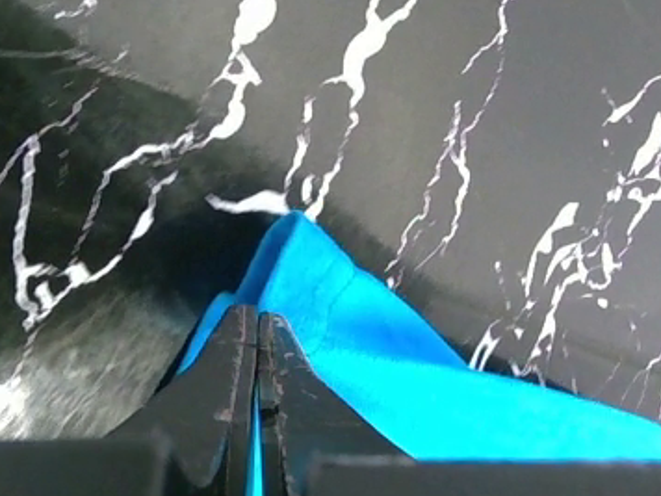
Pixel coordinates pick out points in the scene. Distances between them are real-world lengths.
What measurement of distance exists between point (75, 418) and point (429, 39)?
138 mm

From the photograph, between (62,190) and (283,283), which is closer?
(62,190)

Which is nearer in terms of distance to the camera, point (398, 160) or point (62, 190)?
point (62, 190)

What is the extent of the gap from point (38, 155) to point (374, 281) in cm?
9.4

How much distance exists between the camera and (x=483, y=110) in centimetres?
22.4

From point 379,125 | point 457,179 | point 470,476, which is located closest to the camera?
point 470,476

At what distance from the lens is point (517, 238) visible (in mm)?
245

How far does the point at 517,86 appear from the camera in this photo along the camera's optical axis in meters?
0.230

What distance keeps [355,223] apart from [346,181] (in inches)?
0.50

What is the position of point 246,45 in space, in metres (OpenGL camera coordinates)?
(-0.020, 0.049, -0.173)

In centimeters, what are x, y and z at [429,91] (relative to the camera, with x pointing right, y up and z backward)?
(2.8, 4.5, -20.9)

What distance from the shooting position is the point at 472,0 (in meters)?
0.212

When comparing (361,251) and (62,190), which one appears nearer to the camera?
(62,190)

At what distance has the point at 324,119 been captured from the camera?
19.0 centimetres

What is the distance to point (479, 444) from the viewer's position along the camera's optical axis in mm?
232

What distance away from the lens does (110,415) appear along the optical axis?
0.565 feet

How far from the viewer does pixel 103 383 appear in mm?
169

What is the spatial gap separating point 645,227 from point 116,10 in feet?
0.717

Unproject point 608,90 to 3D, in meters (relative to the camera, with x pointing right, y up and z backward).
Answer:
(0.095, 0.055, -0.256)

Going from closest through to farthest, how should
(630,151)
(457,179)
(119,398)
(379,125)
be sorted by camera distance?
(119,398), (379,125), (457,179), (630,151)

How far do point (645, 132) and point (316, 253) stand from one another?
6.13 inches

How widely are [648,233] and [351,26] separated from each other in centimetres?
16.2

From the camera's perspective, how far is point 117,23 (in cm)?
15.4
